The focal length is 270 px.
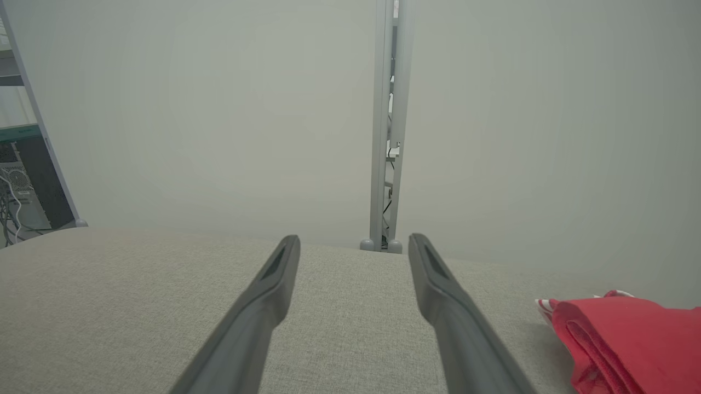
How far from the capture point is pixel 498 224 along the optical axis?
2.172ft

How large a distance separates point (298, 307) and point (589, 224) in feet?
2.266

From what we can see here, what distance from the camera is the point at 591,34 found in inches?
19.41

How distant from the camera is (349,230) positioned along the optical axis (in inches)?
28.95

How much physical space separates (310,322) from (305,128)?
19.00 inches

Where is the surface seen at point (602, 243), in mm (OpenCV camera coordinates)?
(598, 109, 620)

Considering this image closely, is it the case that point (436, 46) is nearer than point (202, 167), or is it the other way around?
point (436, 46)

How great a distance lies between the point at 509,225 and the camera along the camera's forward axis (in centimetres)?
65.7

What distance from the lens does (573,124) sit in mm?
552

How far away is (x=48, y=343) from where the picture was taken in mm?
248

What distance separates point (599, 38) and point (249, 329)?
2.430 ft

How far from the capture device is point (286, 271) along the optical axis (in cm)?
9.1

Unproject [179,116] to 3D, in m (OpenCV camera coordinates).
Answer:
(-0.437, -0.208, 0.694)

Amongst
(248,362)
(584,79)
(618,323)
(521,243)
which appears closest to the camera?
(248,362)

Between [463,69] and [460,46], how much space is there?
4.6 cm

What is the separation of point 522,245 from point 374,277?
497mm

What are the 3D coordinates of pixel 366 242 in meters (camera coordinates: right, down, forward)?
(0.047, 0.124, 0.740)

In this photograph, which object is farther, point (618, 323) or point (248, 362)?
point (618, 323)

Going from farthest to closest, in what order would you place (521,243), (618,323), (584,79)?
(521,243) → (584,79) → (618,323)

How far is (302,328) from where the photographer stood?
0.275m

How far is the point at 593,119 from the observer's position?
540 mm

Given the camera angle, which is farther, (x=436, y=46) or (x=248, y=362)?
(x=436, y=46)

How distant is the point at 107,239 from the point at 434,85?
2.360 feet
